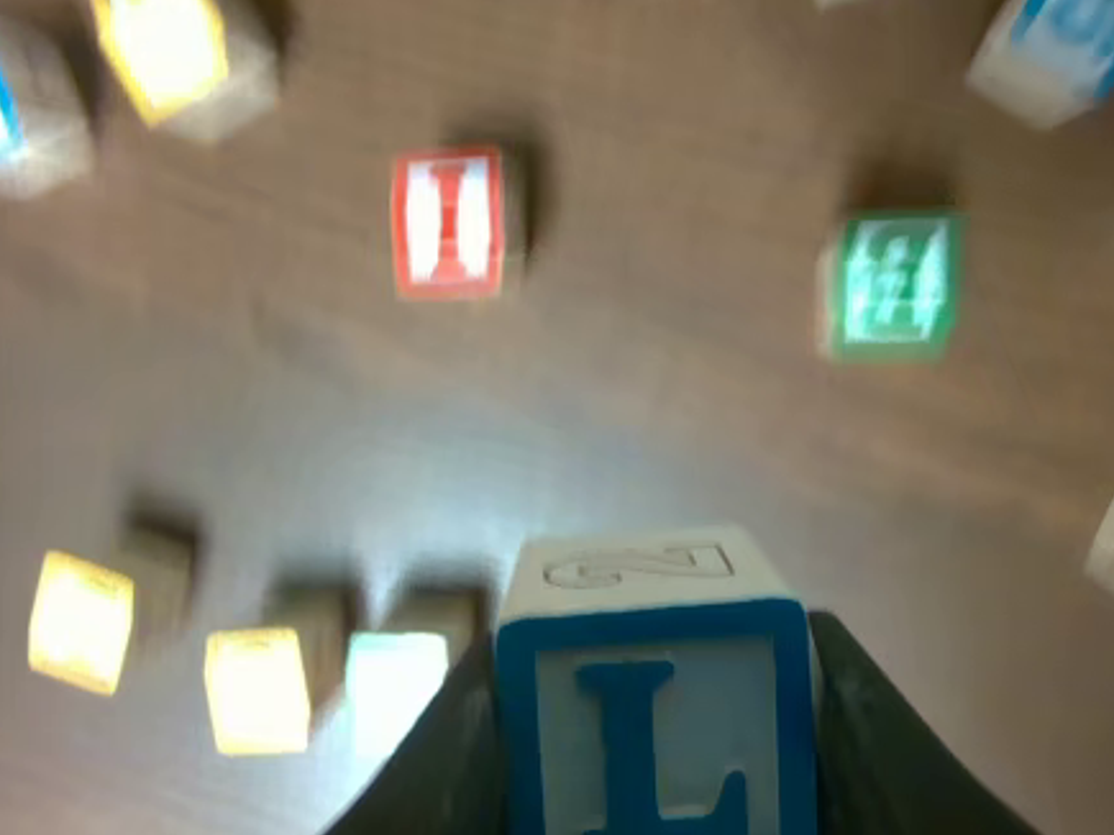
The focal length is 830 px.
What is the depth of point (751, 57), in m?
0.244
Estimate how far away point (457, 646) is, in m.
0.268
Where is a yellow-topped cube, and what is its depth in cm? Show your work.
Pixel: (252, 659)
Edges: (209, 696), (306, 688)
Apparent size = sqrt((306 - 209)^2 + (696 - 688)^2) = 97 px
Physical size ≈ 3.0 cm
Depth = focal length * physical size / apparent size = 830 * 3.0 / 97 = 25.7 cm
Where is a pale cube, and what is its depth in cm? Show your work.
Pixel: (651, 636)
Edges: (500, 697), (810, 688)
Apparent size = sqrt((810 - 500)^2 + (697 - 688)^2) = 310 px
Physical size ≈ 3.0 cm
Depth = focal length * physical size / apparent size = 830 * 3.0 / 310 = 8.0 cm
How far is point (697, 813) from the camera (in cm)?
8.0
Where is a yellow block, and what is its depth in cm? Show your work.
Pixel: (88, 595)
Edges: (33, 611), (128, 635)
Apparent size = sqrt((128 - 33)^2 + (635 - 611)^2) = 98 px
Physical size ≈ 3.0 cm
Depth = focal length * physical size / apparent size = 830 * 3.0 / 98 = 25.4 cm
